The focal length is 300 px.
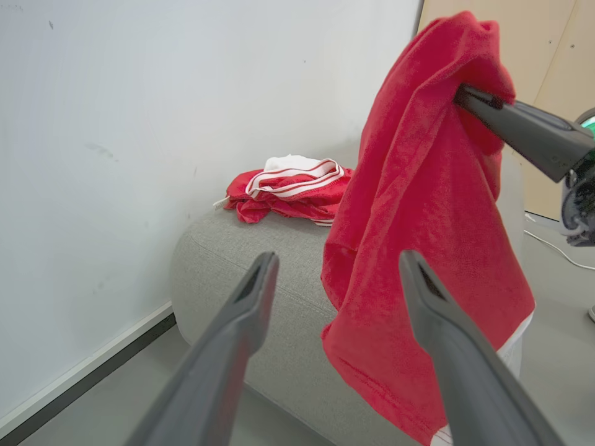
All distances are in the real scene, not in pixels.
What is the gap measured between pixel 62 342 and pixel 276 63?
720 millimetres

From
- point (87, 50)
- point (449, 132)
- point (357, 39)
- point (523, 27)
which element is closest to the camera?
point (449, 132)

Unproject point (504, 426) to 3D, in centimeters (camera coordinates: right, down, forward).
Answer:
(3.9, 3.9, 5.0)

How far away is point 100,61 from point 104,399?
1.950 feet

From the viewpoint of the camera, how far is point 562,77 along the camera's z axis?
1.22 meters

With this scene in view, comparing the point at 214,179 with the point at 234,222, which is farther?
the point at 214,179

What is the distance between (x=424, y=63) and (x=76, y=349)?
69.8 cm

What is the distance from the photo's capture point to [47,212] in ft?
1.52

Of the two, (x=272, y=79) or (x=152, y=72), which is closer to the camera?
(x=152, y=72)

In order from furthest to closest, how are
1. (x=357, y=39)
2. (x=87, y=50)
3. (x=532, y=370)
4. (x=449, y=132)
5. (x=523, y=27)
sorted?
1. (x=523, y=27)
2. (x=357, y=39)
3. (x=532, y=370)
4. (x=87, y=50)
5. (x=449, y=132)

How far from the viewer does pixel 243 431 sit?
53.8cm

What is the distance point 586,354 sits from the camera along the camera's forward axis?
0.73 metres

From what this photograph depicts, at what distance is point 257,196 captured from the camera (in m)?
0.49

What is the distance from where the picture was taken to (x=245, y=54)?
661 mm

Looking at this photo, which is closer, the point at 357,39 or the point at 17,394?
the point at 17,394

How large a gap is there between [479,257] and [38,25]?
54.1 centimetres

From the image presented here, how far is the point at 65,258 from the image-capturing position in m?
0.51

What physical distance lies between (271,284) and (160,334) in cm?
73.4

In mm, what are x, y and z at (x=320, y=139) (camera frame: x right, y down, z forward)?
(80, -286, 1046)

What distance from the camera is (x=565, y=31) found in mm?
1142

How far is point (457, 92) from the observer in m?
0.17

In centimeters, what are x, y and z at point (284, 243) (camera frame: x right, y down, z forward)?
(-2.0, 3.2, 47.3)

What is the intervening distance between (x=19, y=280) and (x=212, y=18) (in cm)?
52.9
